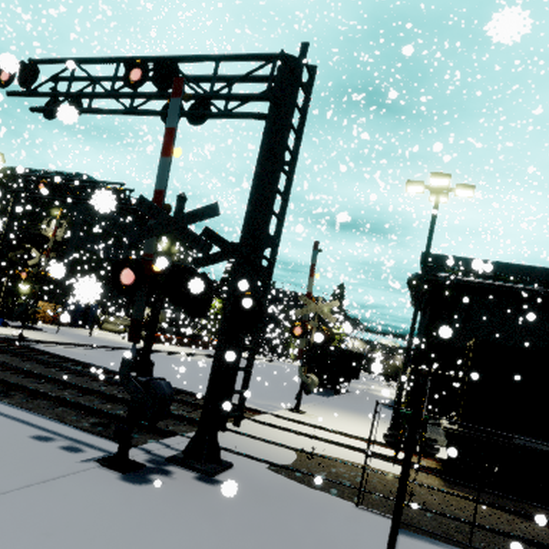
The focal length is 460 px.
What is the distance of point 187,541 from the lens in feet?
18.9

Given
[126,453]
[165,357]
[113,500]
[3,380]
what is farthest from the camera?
[165,357]

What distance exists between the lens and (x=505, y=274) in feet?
96.3

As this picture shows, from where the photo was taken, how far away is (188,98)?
919 cm

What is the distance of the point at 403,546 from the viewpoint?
25.2 ft

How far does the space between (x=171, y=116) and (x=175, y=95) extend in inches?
17.7

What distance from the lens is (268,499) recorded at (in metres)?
8.02

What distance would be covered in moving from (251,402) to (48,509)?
16074 mm

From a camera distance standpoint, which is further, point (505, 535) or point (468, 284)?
point (468, 284)

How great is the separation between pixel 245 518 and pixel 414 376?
82.5 ft

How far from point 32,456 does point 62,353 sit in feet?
57.2

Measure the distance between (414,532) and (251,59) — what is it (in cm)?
1006

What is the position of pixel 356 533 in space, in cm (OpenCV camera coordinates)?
(134, 428, 730)

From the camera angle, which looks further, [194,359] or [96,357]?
[194,359]

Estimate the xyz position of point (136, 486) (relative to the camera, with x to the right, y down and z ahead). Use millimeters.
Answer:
(-2256, 3490, 7227)

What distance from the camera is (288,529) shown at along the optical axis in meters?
6.87

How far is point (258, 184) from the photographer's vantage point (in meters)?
9.85

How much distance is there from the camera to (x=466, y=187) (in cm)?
1725

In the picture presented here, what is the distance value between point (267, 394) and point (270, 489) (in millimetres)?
17198

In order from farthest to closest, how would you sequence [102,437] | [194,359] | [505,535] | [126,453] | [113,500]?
[194,359] > [102,437] > [505,535] > [126,453] > [113,500]

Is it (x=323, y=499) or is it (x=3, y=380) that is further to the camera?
(x=3, y=380)

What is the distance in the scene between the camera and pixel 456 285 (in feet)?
96.3

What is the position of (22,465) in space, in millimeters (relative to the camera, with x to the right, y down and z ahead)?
(-4454, 3380, 7751)
